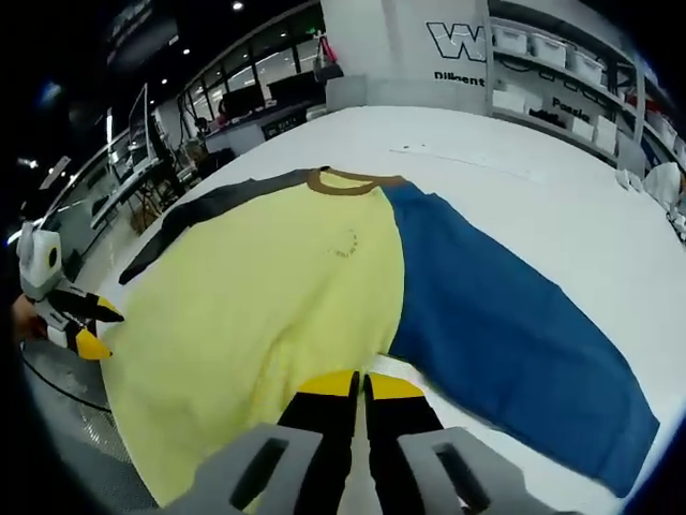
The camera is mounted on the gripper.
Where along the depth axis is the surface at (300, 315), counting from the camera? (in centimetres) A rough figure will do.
15 cm
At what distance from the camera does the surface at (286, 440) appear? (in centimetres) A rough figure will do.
5 cm
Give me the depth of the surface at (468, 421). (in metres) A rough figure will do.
0.10 m
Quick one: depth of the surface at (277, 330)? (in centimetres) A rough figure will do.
15 cm
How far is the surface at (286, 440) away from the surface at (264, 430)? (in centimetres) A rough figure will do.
1 cm
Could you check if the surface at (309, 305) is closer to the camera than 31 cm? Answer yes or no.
yes
